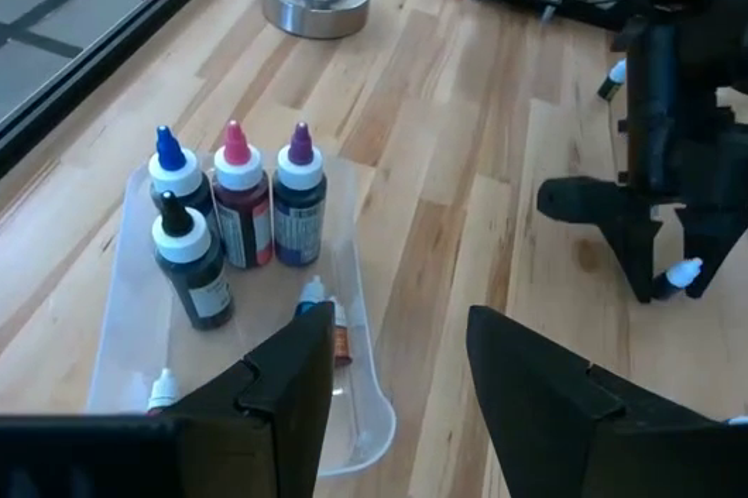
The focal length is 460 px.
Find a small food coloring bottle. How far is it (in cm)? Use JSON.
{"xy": [301, 182], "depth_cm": 27.8}
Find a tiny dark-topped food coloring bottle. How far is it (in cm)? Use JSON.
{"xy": [188, 253], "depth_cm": 24.2}
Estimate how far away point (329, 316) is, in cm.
9.8
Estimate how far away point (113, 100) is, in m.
0.425
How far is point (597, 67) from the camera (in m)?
0.581
